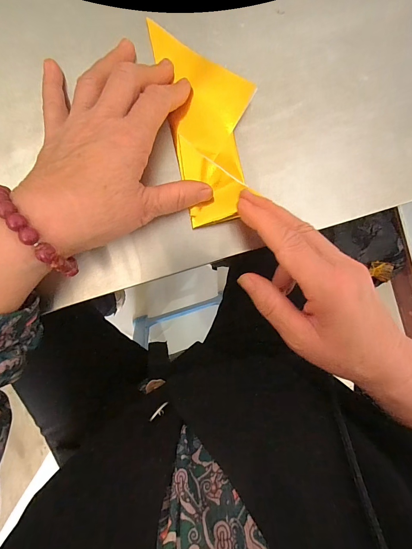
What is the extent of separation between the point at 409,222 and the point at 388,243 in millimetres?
82

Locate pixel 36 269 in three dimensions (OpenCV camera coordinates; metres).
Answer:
(-0.102, -0.003, 0.180)

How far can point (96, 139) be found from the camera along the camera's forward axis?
0.629ft

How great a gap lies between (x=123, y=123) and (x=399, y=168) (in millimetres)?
230

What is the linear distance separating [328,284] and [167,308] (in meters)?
0.860

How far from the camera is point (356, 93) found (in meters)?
0.252

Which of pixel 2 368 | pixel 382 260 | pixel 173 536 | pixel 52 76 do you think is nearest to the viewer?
pixel 173 536

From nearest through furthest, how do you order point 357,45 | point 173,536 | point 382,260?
point 173,536 → point 357,45 → point 382,260

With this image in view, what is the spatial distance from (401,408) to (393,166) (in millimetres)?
195

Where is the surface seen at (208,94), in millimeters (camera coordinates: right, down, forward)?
(2, -144, 239)

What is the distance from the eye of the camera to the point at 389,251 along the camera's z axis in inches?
37.41

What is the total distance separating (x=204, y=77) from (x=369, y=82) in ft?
0.458

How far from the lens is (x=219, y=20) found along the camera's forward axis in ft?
0.801

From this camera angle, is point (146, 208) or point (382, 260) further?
point (382, 260)

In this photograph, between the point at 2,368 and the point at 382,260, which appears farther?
the point at 382,260

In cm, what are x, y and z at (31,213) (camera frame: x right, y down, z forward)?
(-10.0, -3.5, 17.1)

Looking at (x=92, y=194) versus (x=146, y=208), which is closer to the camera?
(x=92, y=194)

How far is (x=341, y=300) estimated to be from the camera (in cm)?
19.1

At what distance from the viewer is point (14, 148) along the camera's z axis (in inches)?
9.25

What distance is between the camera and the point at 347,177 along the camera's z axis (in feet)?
0.832

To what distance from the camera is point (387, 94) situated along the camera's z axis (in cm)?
25.5

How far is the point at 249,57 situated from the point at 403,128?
0.145 meters

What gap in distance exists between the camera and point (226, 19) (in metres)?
0.244
